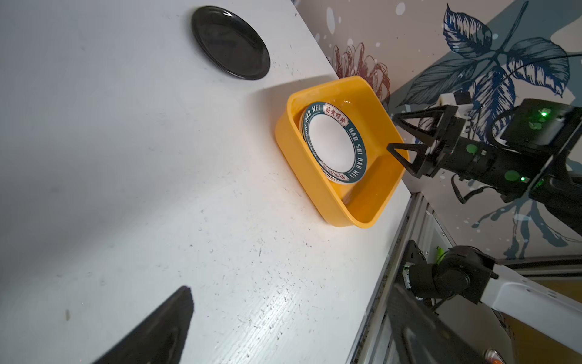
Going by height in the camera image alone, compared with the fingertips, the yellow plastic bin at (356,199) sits higher.
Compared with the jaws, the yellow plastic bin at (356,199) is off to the right.
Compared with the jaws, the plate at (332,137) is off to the right.
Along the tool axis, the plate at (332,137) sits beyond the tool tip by 39 centimeters.
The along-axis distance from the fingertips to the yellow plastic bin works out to 31 centimeters.
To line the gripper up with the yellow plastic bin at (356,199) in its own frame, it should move 15 centimeters right and 15 centimeters down.
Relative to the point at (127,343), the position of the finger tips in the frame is higher.
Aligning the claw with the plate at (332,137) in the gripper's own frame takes 10 centimeters right and 4 centimeters down.
